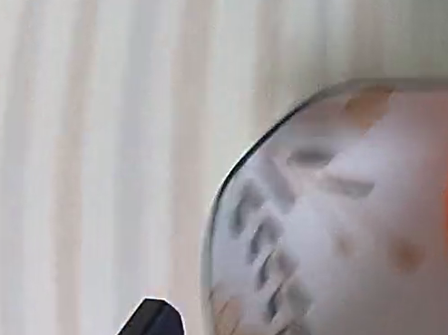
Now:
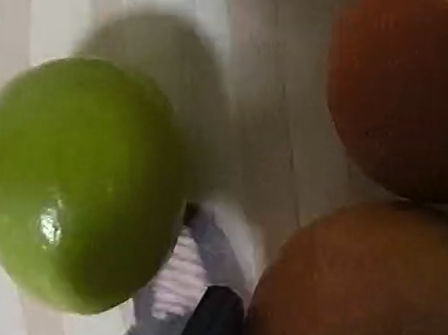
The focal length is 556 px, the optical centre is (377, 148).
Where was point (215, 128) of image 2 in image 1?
out of view
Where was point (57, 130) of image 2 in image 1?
out of view
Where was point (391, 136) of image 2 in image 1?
out of view
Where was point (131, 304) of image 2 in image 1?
out of view
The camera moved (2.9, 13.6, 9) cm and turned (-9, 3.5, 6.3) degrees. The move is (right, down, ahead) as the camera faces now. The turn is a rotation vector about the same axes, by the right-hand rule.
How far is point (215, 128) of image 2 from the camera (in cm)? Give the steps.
Match in image 1: out of view, so can't triangulate
Estimated depth ≈ 14.9 cm
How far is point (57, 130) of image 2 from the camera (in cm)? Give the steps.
Match in image 1: out of view, so can't triangulate
Estimated depth ≈ 10.1 cm
